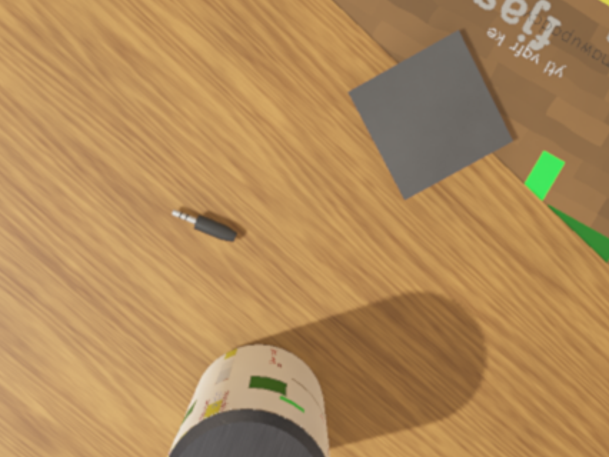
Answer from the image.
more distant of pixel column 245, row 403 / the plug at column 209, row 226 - The plug at column 209, row 226.
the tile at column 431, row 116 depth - 38.0 centimetres.
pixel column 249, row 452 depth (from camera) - 28.8 centimetres.
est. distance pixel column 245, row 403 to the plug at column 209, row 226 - 11.6 centimetres.
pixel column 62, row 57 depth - 37.8 centimetres.
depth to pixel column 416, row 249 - 39.1 centimetres.
